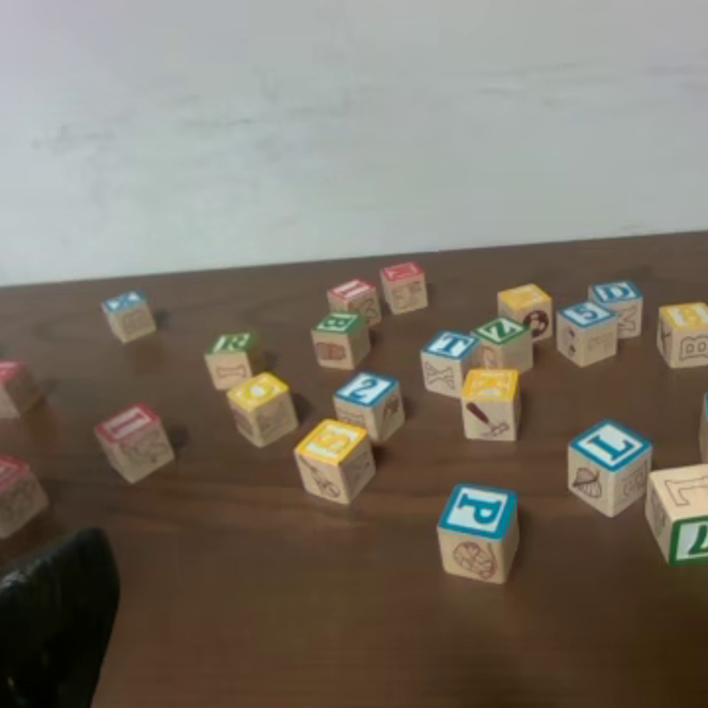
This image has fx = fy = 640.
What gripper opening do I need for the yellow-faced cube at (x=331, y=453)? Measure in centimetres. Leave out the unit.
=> 4.7
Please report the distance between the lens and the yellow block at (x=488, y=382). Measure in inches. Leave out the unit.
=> 14.5
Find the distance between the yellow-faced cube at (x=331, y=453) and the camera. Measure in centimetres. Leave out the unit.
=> 33.5
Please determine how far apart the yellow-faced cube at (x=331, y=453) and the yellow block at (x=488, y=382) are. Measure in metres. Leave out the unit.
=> 0.099
